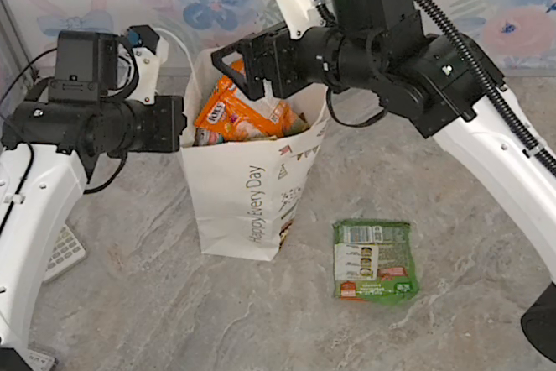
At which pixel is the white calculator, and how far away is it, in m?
(67, 251), 0.972 m
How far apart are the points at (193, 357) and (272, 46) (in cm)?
50.0
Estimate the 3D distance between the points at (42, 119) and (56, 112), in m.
0.014
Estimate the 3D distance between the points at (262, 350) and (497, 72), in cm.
54.9
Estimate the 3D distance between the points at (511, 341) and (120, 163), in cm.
60.3
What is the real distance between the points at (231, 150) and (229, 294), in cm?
26.6
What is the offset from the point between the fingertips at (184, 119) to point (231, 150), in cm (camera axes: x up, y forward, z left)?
-4.0, -3.1, -6.5
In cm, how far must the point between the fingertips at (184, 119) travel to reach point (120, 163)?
13.4
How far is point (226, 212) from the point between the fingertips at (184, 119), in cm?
15.3
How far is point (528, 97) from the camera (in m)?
1.194
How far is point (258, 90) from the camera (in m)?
0.638
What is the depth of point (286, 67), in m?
0.625
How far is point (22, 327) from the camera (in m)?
0.459
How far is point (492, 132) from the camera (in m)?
0.509
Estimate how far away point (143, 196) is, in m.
1.049
